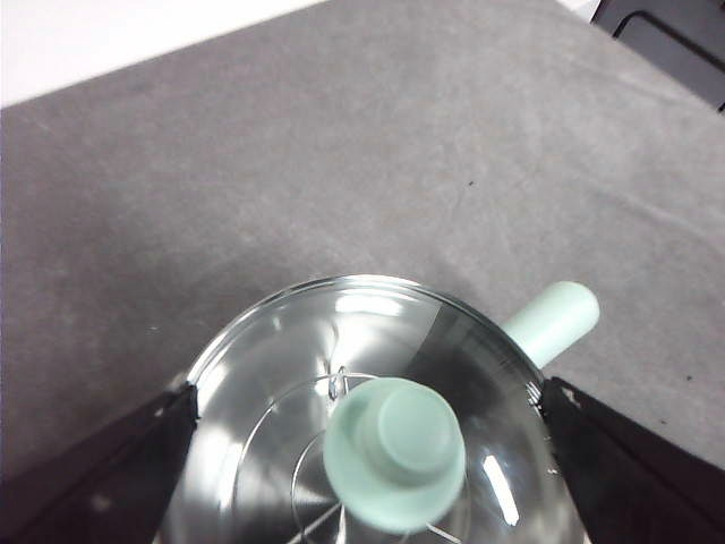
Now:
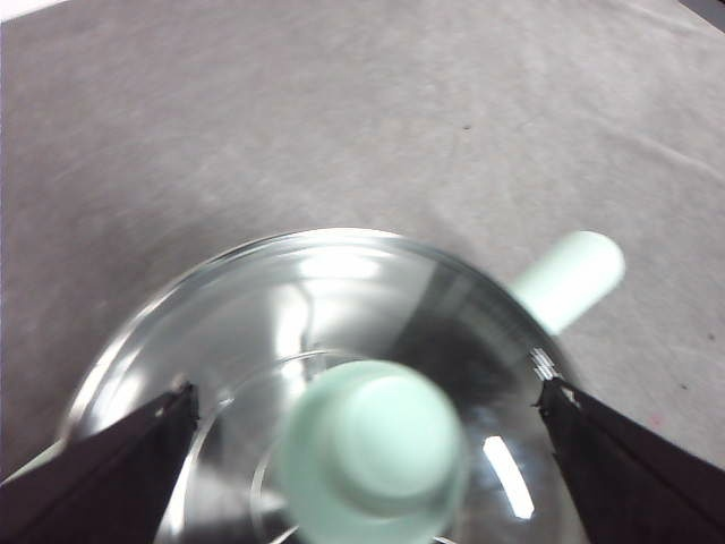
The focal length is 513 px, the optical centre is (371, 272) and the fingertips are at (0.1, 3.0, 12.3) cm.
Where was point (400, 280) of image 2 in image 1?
[413, 317]
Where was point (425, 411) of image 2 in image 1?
[439, 412]
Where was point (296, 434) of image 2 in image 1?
[340, 427]
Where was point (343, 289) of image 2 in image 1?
[367, 323]
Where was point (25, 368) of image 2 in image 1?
[88, 379]
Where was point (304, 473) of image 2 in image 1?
[348, 455]
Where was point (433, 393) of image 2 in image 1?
[443, 402]
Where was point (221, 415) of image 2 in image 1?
[267, 419]
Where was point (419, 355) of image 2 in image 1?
[428, 377]
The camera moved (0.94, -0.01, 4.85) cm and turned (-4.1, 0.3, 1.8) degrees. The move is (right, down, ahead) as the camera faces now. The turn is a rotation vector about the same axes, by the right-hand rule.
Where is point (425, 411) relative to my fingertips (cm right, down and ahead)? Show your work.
Same point in image 1: (439, 412)
Lens distortion: small
Without the rotation = (439, 412) rotated by (4.1, -0.3, -1.8) degrees = (439, 371)
Disparity in y = 371 - 411 = -40 px
Pixels from centre = 371 - 272 = 99 px
Depth = (focal length * move down - pixels from centre * move ahead) / disparity = (513 * (-0.01) - 99 * 4.85) / (-40) = (-5.13 - 480.15) / (-40) = -485.28 / (-40) = 12.1 cm
Right of the camera = (x - centre x) * depth / focal length = (425 - 371) * 12.1 / 513 = 1.3 cm
Down from the camera = (y - centre y) * depth / focal length = (411 - 272) * 12.1 / 513 = 3.3 cm
From the fingertips = (right, down, depth) - fingertips = (1.3, 3.3, 12.1) - (0.1, 3.0, 12.3) = (1.2, 0.3, -0.2) cm
Between the fingers? yes
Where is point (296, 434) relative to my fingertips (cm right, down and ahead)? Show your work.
Same point in image 1: (340, 427)
Lens distortion: small
Without the rotation = (340, 427) rotated by (4.1, -0.3, -1.8) degrees = (342, 389)
Disparity in x = 342 - 296 = 46 px
Pixels from centre = 342 - 371 = -29 px
Depth = (focal length * move right - pixels from centre * move ahead) / disparity = (513 * 0.94 - (-29) * 4.85) / 46 = (482.22 - (-140.65)) / 46 = 622.87 / 46 = 13.5 cm
Right of the camera = (x - centre x) * depth / focal length = (296 - 371) * 13.5 / 513 = -2.0 cm
Down from the camera = (y - centre y) * depth / focal length = (434 - 272) * 13.5 / 513 = 4.3 cm
From the fingertips = (right, down, depth) - fingertips = (-2.0, 4.3, 13.5) - (0.1, 3.0, 12.3) = (-2.1, 1.3, 1.2) cm
Between the fingers? maybe
